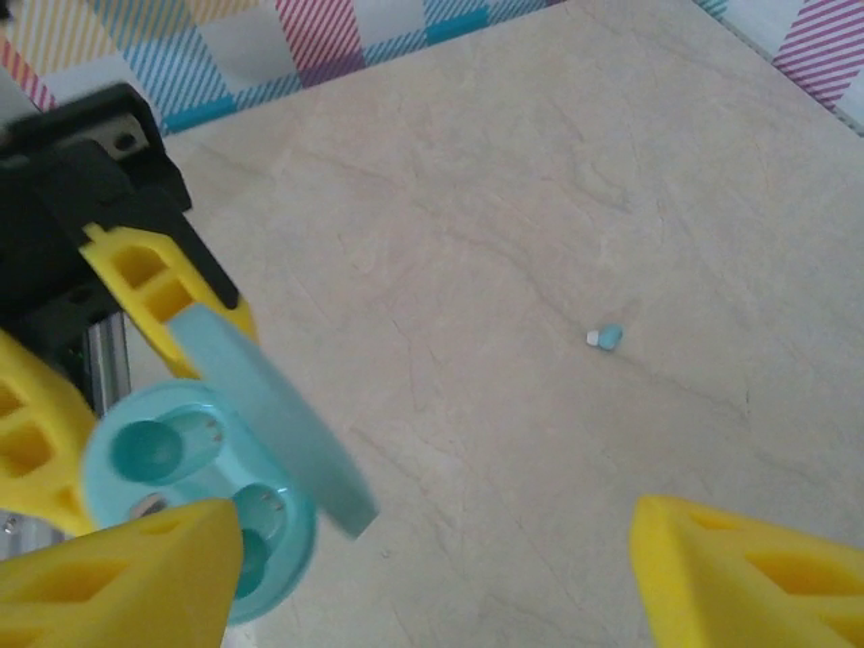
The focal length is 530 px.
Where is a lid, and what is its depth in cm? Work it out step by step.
Pixel: (284, 421)
Endpoints: (187, 310), (369, 522)
Size in pixels = √((369 - 187)² + (522 - 310)²) = 279 px
Actual size ≈ 5.6 cm
Depth = focal length · actual size / size in pixels = 530 · 5.6 / 279 = 10.6 cm
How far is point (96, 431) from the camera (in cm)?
12.0
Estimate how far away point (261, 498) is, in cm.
12.5
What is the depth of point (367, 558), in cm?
36.1
